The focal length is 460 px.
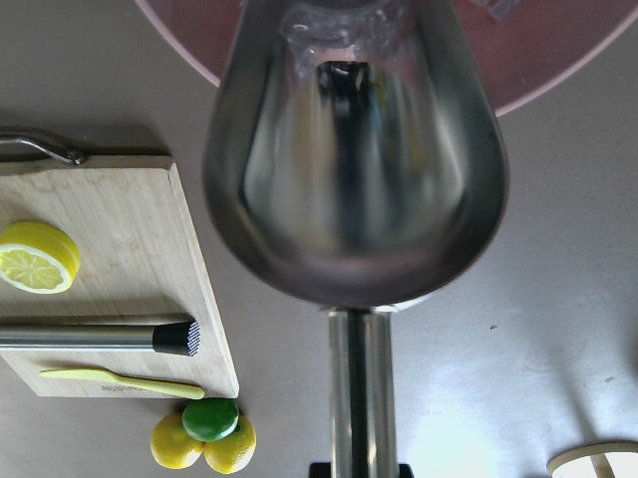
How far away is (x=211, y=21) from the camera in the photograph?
186mm

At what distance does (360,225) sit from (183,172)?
0.235 metres

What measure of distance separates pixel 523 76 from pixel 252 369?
1.405 feet

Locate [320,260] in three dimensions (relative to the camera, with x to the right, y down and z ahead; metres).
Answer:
(0.000, 0.006, 0.128)

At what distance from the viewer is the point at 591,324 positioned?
45.4 cm

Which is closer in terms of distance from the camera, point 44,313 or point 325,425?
point 44,313

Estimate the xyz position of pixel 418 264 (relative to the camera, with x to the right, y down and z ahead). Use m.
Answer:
(0.028, 0.008, 0.131)

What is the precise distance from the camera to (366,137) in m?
0.135

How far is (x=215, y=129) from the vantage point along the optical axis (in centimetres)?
14.8

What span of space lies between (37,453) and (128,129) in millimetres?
649

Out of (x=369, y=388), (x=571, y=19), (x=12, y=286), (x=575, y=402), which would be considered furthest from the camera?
(x=575, y=402)

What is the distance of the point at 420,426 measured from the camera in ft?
2.041

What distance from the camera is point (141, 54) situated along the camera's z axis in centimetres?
27.3

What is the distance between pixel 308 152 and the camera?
5.29 inches

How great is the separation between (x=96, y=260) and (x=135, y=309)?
66 millimetres

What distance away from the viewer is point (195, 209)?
356 mm

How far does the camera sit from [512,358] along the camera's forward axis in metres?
0.500

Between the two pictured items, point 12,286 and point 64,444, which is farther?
point 64,444

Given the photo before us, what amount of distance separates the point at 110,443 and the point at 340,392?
2.297 feet

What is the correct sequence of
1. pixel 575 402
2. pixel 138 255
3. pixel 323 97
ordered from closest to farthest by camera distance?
pixel 323 97
pixel 138 255
pixel 575 402

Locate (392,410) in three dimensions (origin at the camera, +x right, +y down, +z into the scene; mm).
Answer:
(17, 42, 110)

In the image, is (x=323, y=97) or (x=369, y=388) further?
(x=323, y=97)

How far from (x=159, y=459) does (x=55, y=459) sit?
0.284 m
